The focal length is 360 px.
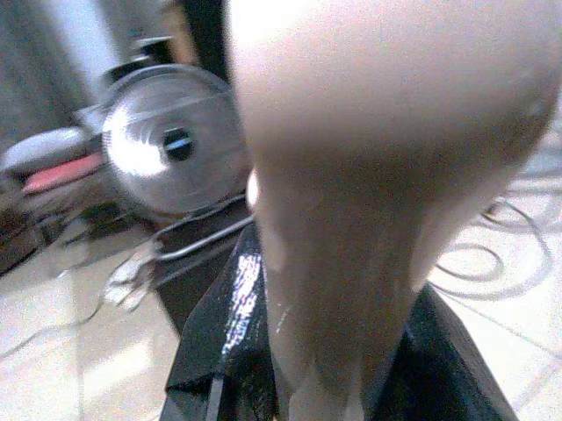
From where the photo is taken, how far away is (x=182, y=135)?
97.4cm

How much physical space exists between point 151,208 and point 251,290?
1.002 meters

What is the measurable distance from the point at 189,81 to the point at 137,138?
21.2cm

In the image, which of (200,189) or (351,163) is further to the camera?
(200,189)

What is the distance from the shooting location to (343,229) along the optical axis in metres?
0.056

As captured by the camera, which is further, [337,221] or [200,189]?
[200,189]

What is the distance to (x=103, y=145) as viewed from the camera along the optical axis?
94.1 cm

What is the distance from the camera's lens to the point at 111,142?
94.4cm

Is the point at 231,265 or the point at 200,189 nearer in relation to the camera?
the point at 231,265

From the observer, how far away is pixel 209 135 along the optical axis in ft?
3.300

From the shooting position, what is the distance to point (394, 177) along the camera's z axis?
2.07 inches

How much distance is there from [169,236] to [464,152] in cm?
110.9

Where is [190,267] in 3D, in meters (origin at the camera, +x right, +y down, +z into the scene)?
(-0.255, 0.156, 0.968)

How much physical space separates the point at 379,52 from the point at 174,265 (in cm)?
99.8

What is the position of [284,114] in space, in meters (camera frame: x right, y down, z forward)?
(0.000, -0.014, 0.054)

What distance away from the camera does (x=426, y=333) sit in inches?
2.39

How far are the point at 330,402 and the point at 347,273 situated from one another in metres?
0.023

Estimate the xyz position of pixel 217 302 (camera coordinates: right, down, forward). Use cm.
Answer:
(-1.1, 1.6, 6.1)

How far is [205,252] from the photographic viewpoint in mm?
1002

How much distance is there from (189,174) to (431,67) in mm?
998

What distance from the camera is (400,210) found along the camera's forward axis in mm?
54
